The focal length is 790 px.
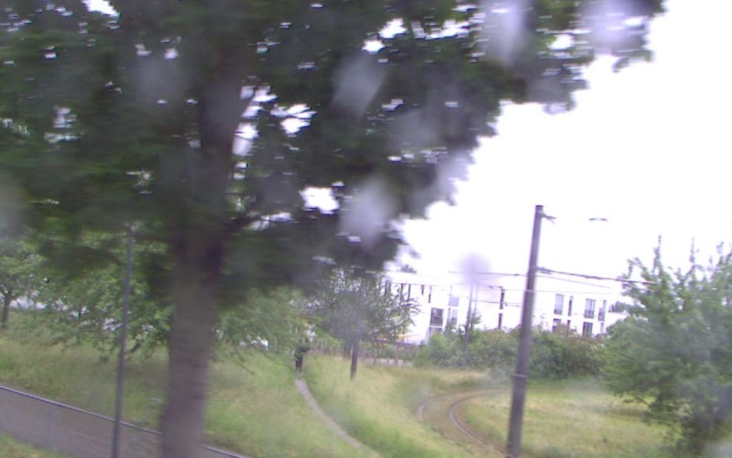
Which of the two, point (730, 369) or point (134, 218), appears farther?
point (730, 369)

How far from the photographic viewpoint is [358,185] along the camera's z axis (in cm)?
564

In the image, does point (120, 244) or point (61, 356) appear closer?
point (120, 244)

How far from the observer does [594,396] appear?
54787 millimetres

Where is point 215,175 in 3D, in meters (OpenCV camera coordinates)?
(-1.17, -0.38, 6.25)

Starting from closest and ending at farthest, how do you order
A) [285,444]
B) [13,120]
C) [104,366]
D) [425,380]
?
[13,120] < [285,444] < [104,366] < [425,380]

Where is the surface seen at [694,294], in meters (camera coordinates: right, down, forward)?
(10.50, 2.01, 24.99)

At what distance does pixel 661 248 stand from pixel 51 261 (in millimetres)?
22343

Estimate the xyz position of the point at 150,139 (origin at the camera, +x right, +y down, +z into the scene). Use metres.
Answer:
(-1.66, -0.64, 6.25)

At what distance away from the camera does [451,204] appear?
7.17 m

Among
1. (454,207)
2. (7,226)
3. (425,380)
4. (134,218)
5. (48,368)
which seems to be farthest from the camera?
(425,380)

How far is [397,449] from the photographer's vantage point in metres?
20.2

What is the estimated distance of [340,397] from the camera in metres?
27.7

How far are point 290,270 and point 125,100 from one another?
1.70 metres

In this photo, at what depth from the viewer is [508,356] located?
2295 inches

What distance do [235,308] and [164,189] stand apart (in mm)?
1768

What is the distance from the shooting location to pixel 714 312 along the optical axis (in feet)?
78.8

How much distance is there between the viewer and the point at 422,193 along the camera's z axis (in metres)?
6.84

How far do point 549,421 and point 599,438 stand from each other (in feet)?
16.8

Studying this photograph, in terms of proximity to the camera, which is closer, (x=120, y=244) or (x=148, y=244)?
(x=148, y=244)

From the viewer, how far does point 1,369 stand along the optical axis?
21.2 metres

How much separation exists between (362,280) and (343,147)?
1844mm

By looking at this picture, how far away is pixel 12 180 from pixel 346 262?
2.80 metres
